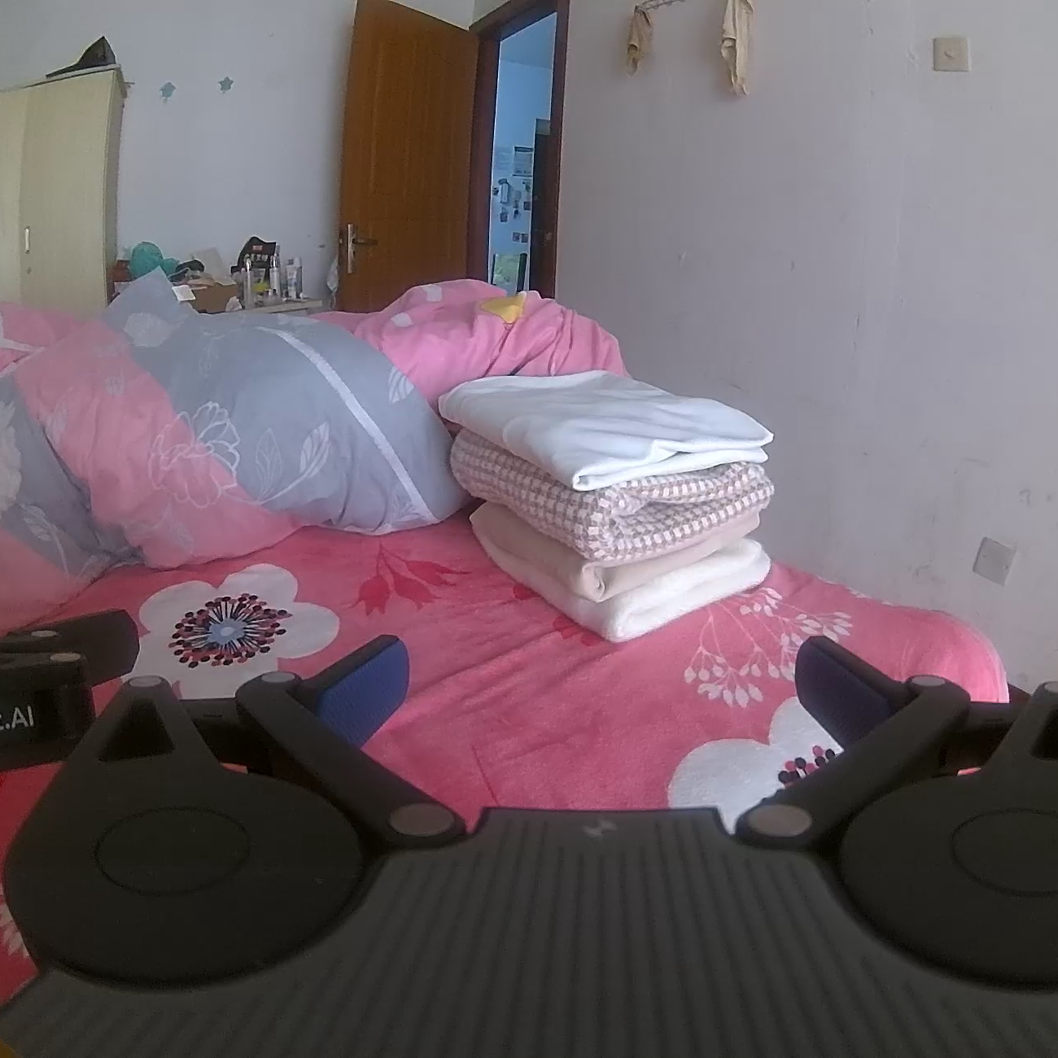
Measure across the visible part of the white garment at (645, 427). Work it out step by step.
Physical size: about 28.7 cm
Edge pixels: (483, 436), (755, 421)
Apparent size = sqrt((755 - 483)^2 + (436 - 421)^2) = 272 px
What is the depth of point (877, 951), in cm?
3.8
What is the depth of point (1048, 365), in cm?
92.6
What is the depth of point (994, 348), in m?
1.007
